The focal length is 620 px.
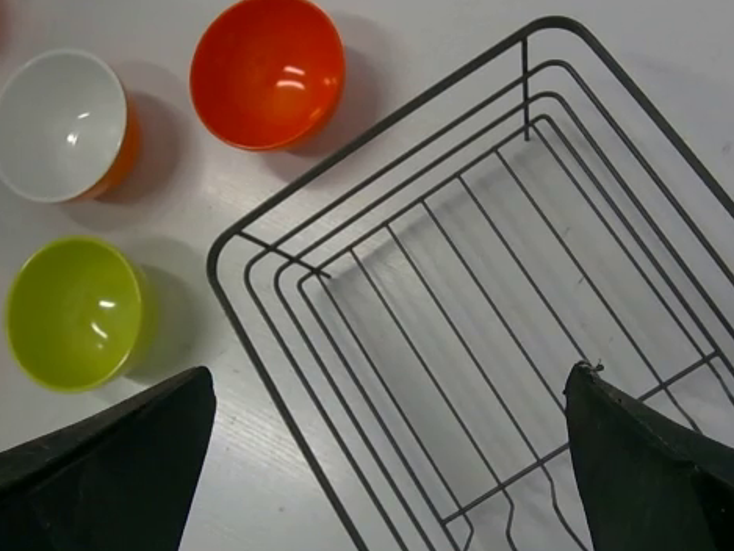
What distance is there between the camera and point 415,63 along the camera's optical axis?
1.524 ft

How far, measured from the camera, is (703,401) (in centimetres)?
37.4

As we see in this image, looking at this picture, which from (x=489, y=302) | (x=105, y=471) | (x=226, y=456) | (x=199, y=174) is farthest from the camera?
(x=199, y=174)

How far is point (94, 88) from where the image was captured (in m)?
0.501

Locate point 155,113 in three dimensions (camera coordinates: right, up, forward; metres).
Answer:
(-0.171, 0.131, 0.517)

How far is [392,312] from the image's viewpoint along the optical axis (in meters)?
0.439

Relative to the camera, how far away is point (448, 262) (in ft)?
1.426

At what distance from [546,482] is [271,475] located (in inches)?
7.74

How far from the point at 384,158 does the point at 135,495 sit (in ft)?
1.237

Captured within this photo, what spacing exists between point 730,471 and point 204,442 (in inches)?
4.33

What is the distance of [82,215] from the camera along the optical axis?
52.1cm

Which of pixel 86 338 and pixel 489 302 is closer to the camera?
pixel 489 302

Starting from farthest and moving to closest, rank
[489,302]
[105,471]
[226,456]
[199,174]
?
[199,174]
[226,456]
[489,302]
[105,471]

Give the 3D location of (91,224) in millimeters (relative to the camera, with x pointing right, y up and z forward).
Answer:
(-224, 41, 517)

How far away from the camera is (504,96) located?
1.452 ft

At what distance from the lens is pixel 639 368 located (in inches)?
15.32

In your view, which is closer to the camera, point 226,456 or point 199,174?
point 226,456

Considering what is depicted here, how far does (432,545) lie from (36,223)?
0.412 metres

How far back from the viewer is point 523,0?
45.1cm

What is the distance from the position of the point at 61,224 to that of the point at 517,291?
37.4 cm

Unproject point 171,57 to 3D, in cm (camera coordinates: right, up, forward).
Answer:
(-15.9, 17.8, 52.0)

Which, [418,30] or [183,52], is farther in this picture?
[183,52]

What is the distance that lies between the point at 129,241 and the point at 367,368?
0.222 metres
